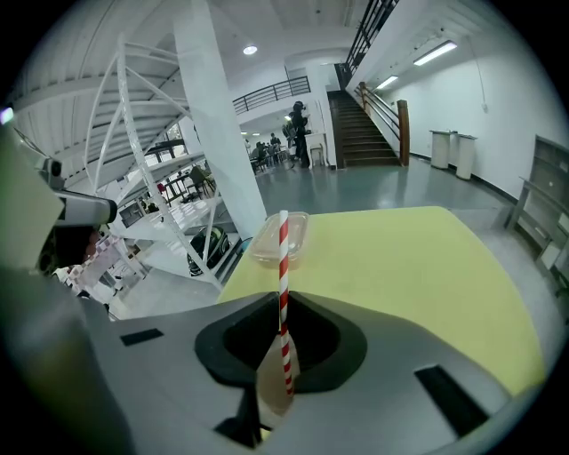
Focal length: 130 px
depth at the surface at x=345, y=125 - 3.01 meters.
depth at the surface at x=349, y=121 - 3.06 meters.
distance camera to the surface at x=344, y=201 - 1.35 meters.
measured depth of the surface at x=379, y=146 - 2.45 meters.
measured distance the surface at x=349, y=121 to the surface at x=344, y=201 - 3.50 meters.
the surface at x=408, y=235 distance from viewpoint - 0.26 meters.
depth to the surface at x=219, y=234 - 1.15 meters.
distance camera to the surface at x=315, y=118 - 2.95 meters.
